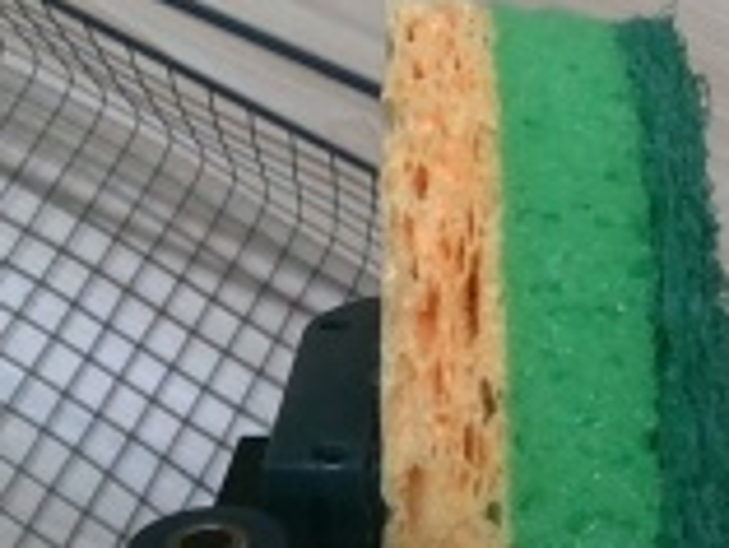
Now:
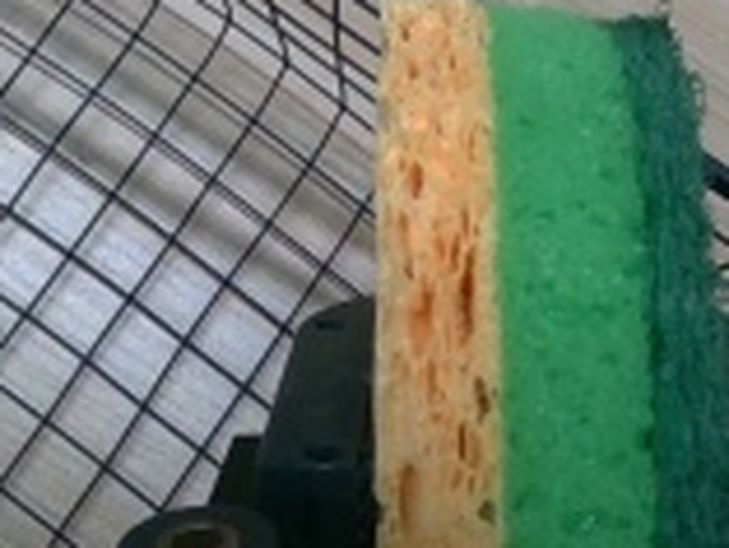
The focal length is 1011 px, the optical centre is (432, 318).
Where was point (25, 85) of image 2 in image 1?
[2, 157]
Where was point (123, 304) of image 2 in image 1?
[62, 271]
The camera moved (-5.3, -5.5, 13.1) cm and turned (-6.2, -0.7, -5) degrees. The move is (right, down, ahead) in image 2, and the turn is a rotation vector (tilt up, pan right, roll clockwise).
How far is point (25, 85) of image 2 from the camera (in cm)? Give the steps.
Match in image 1: (2, 157)
Lens distortion: small
Without the rotation = (2, 157) rotated by (6.2, 0.7, 5) degrees = (27, 6)
Disparity in y = 6 - 85 = -79 px
Pixels from centre = 6 - 318 = -312 px
Depth = (focal length * move down - pixels from centre * move ahead) / disparity = (1011 * (-5.5) - (-312) * 13.1) / (-79) = (-5560.5 - (-4087.2)) / (-79) = -1473.3 / (-79) = 18.6 cm
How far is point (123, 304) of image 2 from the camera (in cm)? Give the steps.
Match in image 1: (62, 271)
Lens distortion: small
Without the rotation = (62, 271) rotated by (6.2, 0.7, 5) degrees = (82, 129)
Disparity in y = 129 - 304 = -175 px
Pixels from centre = 129 - 318 = -189 px
Depth = (focal length * move down - pixels from centre * move ahead) / disparity = (1011 * (-5.5) - (-189) * 13.1) / (-175) = (-5560.5 - (-2475.9)) / (-175) = -3084.6 / (-175) = 17.6 cm
